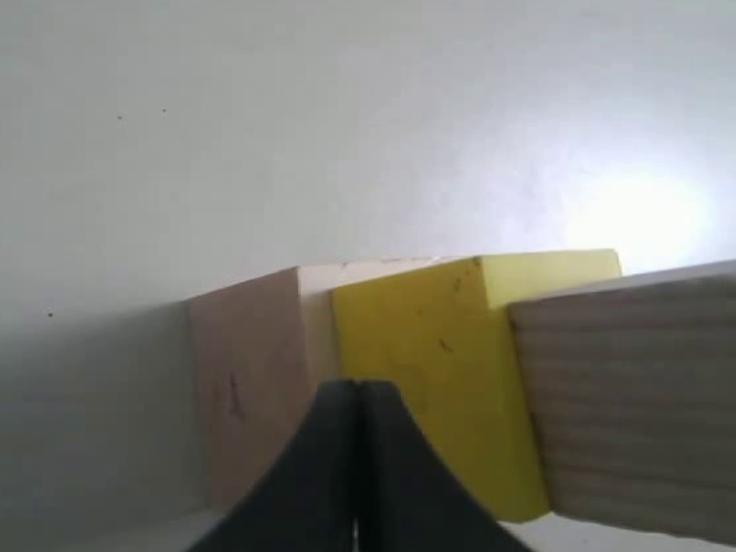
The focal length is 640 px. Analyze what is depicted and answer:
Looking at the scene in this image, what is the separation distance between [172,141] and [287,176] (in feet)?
0.174

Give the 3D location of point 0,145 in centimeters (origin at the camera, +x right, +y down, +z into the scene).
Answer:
(-12.3, -4.4, 21.6)

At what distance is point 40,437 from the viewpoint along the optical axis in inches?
8.34

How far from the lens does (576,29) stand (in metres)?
0.458

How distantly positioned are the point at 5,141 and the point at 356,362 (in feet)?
0.466

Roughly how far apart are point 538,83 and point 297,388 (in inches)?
12.07

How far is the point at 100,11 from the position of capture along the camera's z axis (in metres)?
0.245

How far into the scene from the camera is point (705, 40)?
23.32 inches

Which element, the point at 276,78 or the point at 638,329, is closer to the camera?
the point at 638,329

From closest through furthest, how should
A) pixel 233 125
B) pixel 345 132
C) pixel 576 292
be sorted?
1. pixel 576 292
2. pixel 233 125
3. pixel 345 132

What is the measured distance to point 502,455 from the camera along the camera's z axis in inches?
5.82

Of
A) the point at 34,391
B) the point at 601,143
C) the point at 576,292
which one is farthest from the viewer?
the point at 601,143

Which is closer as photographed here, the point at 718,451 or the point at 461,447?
the point at 718,451

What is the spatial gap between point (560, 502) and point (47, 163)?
19.5 centimetres

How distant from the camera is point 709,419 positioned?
12.0 centimetres

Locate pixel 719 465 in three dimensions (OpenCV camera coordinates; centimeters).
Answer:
(6.3, 3.4, 11.9)

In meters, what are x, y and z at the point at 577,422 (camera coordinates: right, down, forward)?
(0.045, 0.031, 0.140)

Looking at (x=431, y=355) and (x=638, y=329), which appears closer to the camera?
(x=638, y=329)

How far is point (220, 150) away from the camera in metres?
0.268

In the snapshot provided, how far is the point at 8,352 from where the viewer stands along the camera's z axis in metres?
0.210

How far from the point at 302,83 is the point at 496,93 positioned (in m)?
0.142

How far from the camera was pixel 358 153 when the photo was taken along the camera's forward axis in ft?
1.033

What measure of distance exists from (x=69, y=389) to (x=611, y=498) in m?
0.172
